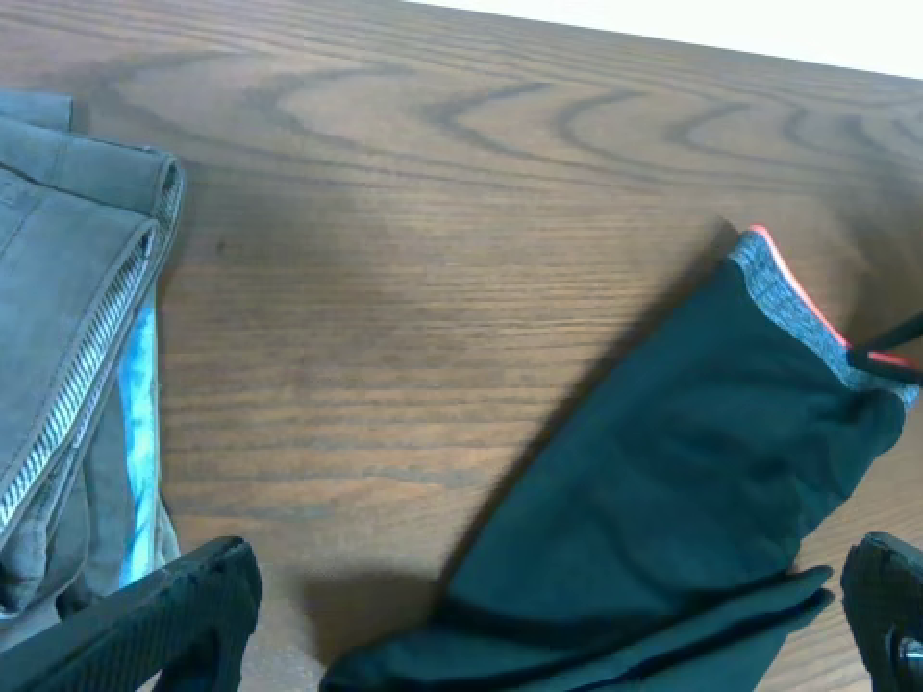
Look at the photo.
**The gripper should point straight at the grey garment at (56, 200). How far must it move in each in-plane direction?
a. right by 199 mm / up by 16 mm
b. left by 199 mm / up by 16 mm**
b

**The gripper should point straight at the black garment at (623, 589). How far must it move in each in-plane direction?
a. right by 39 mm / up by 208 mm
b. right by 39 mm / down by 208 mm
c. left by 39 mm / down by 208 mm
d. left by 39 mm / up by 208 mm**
b

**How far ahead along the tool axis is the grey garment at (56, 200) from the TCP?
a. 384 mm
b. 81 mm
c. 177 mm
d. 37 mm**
c

